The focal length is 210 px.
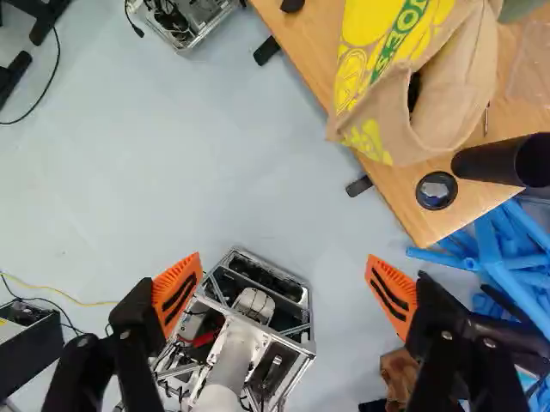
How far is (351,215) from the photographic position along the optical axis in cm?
125.4

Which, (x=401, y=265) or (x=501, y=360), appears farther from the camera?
(x=401, y=265)

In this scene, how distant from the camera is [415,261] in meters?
1.268

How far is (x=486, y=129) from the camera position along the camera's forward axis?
0.452m

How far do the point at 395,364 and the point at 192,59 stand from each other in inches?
87.76

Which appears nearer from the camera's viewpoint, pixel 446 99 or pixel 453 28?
pixel 453 28

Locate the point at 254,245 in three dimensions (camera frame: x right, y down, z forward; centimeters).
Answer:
(-18.1, 20.1, 134.5)

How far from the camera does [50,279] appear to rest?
155.4cm

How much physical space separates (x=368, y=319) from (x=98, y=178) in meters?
2.026

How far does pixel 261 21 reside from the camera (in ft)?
3.465

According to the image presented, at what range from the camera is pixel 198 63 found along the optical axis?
113.9 centimetres

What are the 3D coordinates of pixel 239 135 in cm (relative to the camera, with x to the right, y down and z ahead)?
(-25.4, -47.2, 120.8)

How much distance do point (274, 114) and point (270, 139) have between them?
137mm

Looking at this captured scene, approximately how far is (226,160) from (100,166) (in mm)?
854

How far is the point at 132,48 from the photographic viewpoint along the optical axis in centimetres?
115.4

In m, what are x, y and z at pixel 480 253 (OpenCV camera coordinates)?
(0.847, 0.163, 0.860)

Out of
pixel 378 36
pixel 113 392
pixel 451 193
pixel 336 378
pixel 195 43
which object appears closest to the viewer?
pixel 378 36

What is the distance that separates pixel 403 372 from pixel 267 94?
185.6 centimetres

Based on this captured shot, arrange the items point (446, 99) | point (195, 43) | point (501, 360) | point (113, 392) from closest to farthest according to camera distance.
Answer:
point (501, 360), point (446, 99), point (195, 43), point (113, 392)

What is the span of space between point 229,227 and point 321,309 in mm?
822

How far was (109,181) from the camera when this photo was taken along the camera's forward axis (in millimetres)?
1346

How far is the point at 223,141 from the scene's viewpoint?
1224 millimetres
